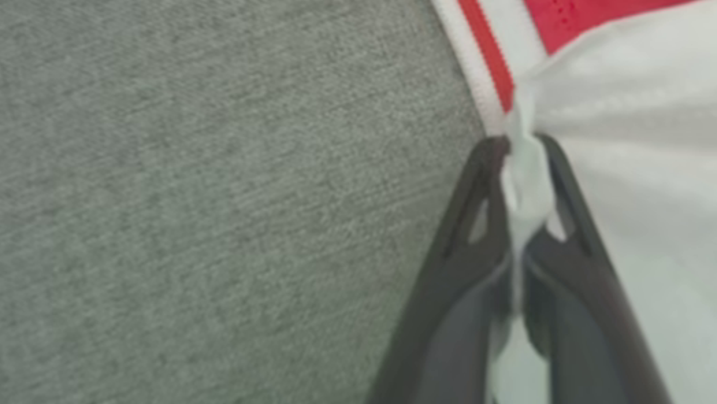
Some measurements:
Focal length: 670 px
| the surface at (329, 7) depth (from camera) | 12.1 cm |
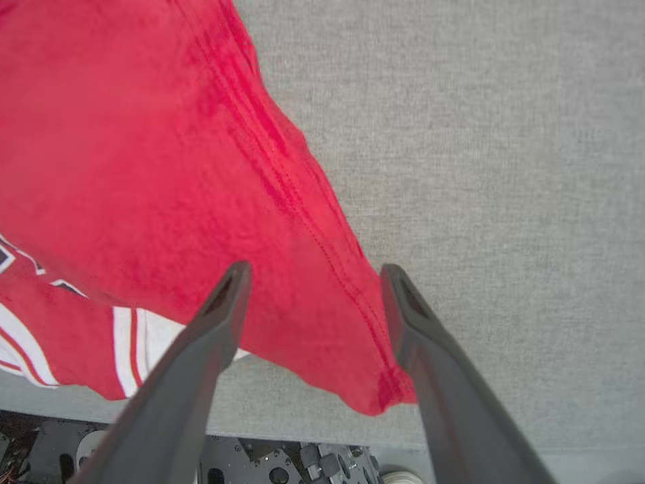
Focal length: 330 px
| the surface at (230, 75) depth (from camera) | 15.1 cm |
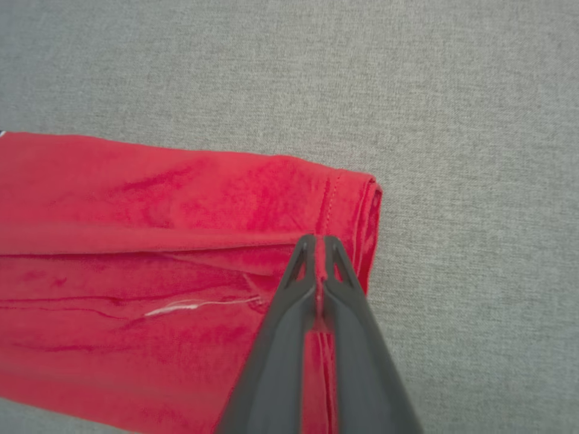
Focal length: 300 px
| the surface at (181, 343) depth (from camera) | 13.3 cm |
